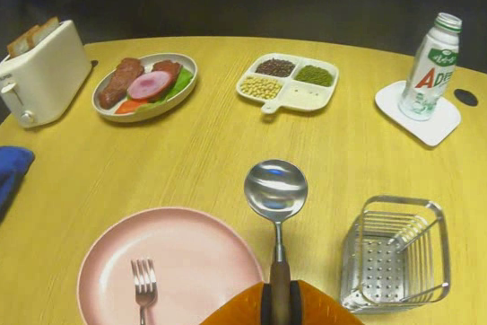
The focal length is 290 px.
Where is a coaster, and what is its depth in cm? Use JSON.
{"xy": [442, 129], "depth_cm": 44.2}
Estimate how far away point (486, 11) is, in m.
0.461
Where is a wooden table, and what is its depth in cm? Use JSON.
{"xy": [204, 158], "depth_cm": 39.5}
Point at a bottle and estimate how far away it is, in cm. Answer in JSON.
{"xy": [430, 67], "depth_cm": 37.3}
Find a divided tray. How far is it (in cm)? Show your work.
Location: (288, 83)
Edge pixels: (237, 83), (336, 83)
Size in pixels = 336 − 237 = 99 px
Actual size ≈ 18.1 cm
Distance = focal length × actual size ÷ size in pixels = 290 × 18.1 ÷ 99 = 53.0 cm
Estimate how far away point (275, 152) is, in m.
0.407
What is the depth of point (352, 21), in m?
0.588
